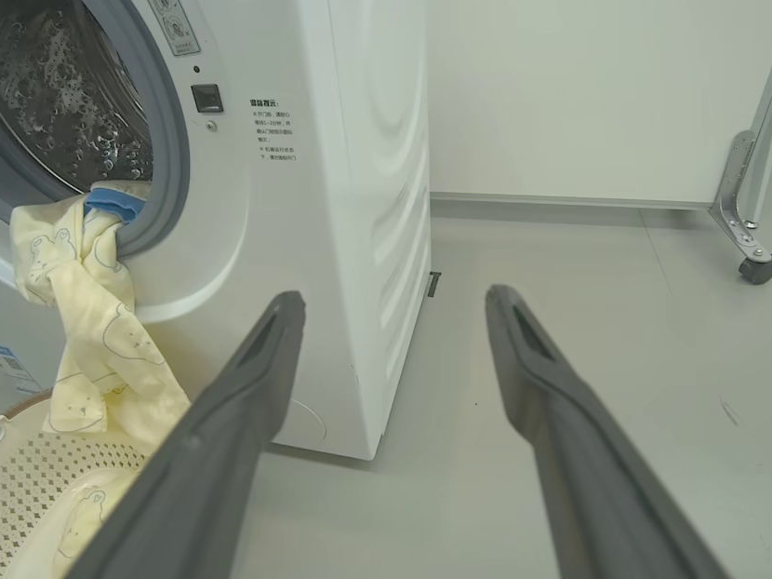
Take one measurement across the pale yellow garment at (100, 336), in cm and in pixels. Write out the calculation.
True size ≈ 25.6 cm
Edge pixels: (73, 198), (119, 425)
Size in pixels = √((119 - 73)² + (425 - 198)²) = 232 px
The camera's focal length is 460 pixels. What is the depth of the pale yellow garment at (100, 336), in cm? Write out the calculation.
Distance = focal length × true size / size in pixels = 460 × 25.6 / 232 = 50.8 cm
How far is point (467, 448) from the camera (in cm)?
61.0
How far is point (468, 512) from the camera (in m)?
0.543
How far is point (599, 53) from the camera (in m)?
0.831
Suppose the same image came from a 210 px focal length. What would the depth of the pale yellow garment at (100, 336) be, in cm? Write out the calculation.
Distance = focal length × true size / size in pixels = 210 × 25.6 / 232 = 23.2 cm
